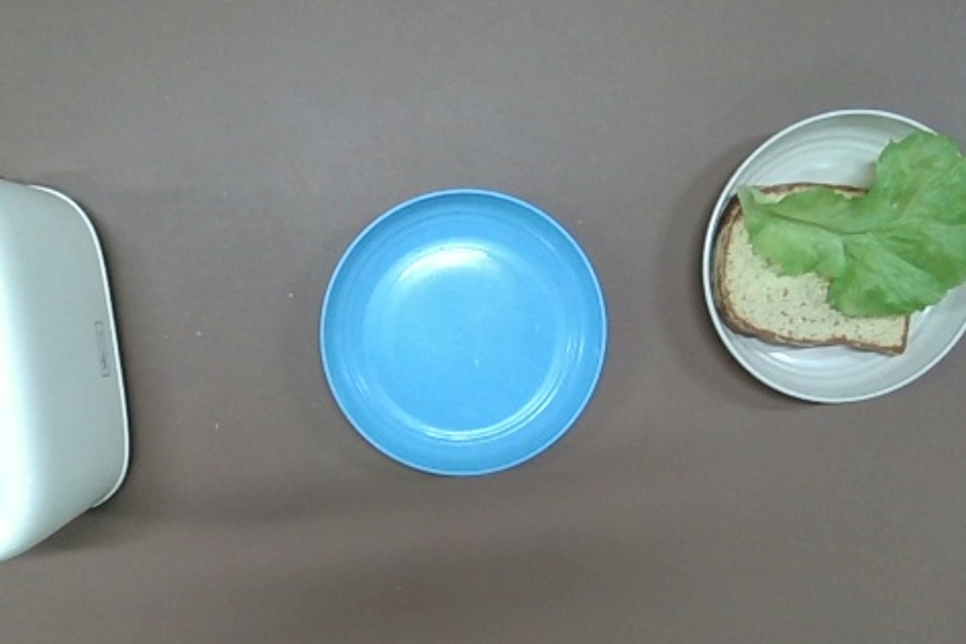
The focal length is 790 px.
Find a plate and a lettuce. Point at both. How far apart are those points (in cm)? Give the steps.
Plate: at (463, 314), depth ≈ 56.4 cm
Lettuce: at (889, 247), depth ≈ 53.6 cm
Gap across the image ≈ 29.2 cm
Depth gap = 56.4 − 53.6 = 2.8 cm
Distance = √(gap across the image² + depth gap²) = √(29.2² + 2.8²) = 29.3 cm
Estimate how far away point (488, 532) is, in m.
0.593
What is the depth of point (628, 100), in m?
0.549
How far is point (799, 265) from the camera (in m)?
0.541
